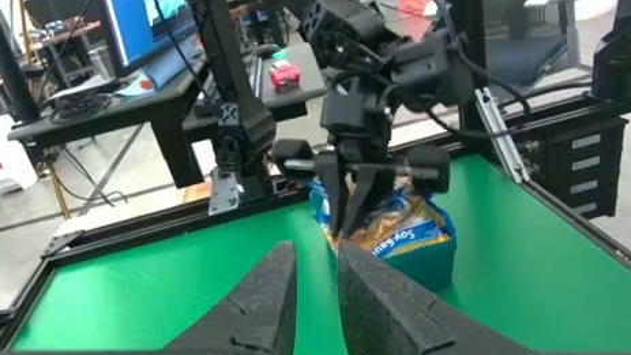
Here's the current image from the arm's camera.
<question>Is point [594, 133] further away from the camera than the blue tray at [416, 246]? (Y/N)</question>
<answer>Y</answer>
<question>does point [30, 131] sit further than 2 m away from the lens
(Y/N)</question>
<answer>N</answer>
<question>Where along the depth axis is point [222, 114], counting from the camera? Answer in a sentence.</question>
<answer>It's roughly 0.640 m from the lens.</answer>
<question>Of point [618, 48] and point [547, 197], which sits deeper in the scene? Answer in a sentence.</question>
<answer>Point [618, 48], it's more distant.</answer>
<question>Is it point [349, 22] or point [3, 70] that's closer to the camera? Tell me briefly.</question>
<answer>Point [349, 22], I think.</answer>
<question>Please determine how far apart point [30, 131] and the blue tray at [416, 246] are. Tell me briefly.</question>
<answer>About 0.987 m.</answer>
